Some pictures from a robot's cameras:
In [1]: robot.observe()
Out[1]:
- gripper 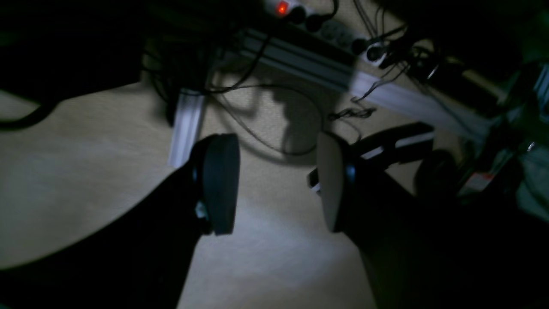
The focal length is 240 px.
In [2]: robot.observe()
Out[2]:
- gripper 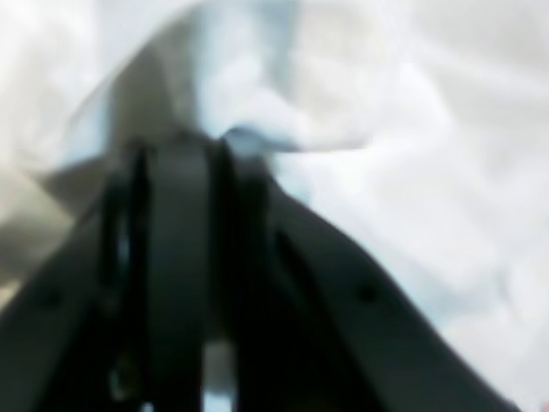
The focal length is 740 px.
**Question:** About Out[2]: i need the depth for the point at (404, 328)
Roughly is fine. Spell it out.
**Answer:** eight centimetres

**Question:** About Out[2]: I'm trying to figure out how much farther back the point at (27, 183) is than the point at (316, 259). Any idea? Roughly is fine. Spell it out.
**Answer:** six centimetres

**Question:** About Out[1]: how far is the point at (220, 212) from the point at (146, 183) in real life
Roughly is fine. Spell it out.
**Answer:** twenty-two centimetres

